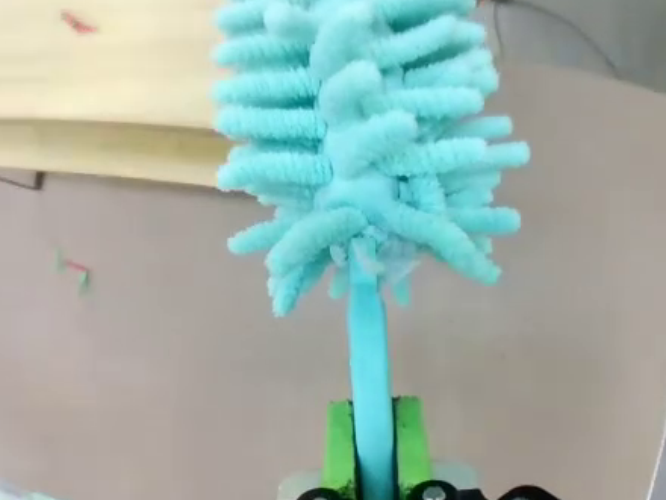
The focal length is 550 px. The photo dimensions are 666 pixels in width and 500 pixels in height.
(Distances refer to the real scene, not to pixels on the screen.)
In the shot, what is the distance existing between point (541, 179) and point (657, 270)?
0.579 ft

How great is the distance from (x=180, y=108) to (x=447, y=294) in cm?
39.2

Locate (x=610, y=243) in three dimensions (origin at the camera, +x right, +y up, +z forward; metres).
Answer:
(0.309, 0.010, 0.555)

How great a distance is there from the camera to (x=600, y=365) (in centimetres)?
54.9

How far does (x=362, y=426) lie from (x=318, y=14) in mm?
94

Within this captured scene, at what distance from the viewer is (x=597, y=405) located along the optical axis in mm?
547

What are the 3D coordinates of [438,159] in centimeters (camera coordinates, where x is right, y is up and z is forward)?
(2.2, 1.9, 11.2)

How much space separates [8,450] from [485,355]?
1.991 feet

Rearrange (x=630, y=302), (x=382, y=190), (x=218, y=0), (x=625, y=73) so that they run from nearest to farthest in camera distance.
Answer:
(x=382, y=190) → (x=218, y=0) → (x=630, y=302) → (x=625, y=73)

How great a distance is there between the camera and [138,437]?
0.579m

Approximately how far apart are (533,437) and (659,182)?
0.329m

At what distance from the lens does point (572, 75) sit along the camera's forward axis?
1.863 feet

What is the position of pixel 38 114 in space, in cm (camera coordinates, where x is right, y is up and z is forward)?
(-15.1, 7.0, 24.6)

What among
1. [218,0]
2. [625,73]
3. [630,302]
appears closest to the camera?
[218,0]

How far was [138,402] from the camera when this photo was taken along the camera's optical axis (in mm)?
581

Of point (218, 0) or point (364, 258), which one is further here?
point (218, 0)

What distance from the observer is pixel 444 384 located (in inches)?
22.07

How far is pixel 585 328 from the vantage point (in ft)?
1.814

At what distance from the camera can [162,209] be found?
1.938 ft

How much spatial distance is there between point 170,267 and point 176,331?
0.231 ft

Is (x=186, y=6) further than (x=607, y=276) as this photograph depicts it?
No

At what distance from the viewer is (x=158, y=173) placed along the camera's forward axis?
42.5 centimetres

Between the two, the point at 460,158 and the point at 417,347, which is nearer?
the point at 460,158
